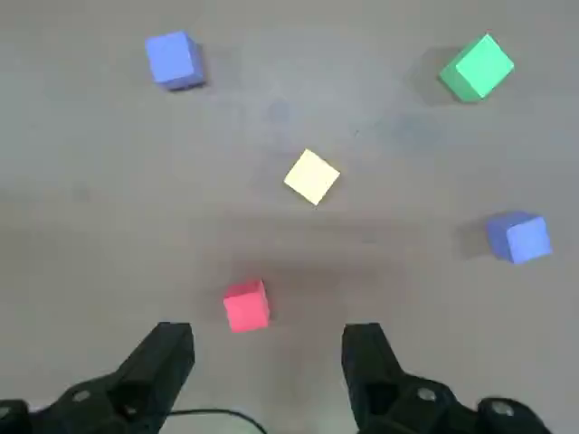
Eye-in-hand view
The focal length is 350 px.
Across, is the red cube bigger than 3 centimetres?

Yep.

